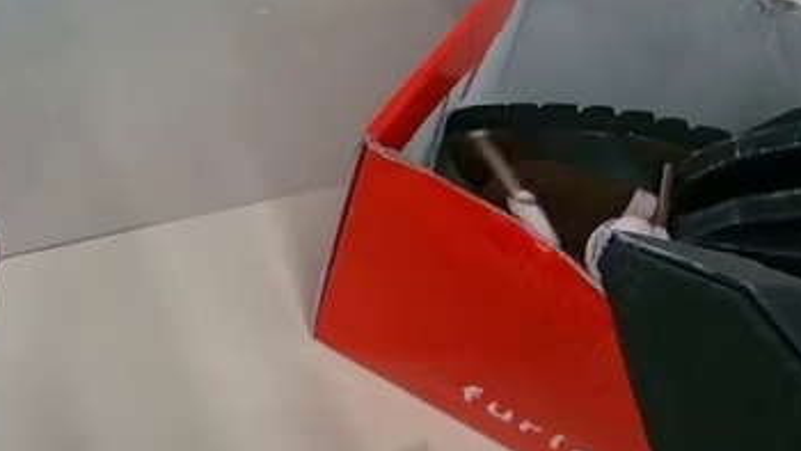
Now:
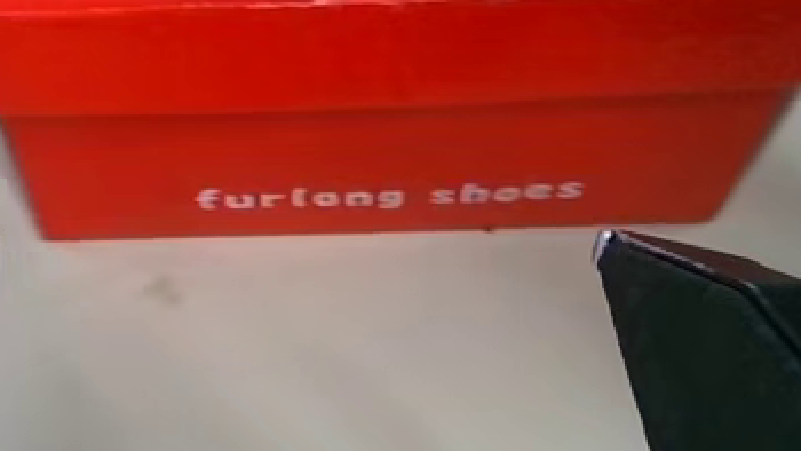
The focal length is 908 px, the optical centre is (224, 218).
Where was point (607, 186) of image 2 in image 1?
out of view
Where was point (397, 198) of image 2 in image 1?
out of view
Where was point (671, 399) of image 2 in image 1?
on the gripper
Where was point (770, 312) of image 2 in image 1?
on the gripper
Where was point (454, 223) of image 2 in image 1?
out of view
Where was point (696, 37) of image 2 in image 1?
out of view
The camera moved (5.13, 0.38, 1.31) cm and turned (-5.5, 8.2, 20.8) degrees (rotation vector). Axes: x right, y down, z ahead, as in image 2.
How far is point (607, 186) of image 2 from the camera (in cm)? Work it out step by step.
In image 1: out of view, so can't triangulate
Depth by eye ≈ 23.7 cm
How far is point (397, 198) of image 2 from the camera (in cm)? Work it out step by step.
In image 1: out of view, so can't triangulate
Depth by eye ≈ 24.3 cm
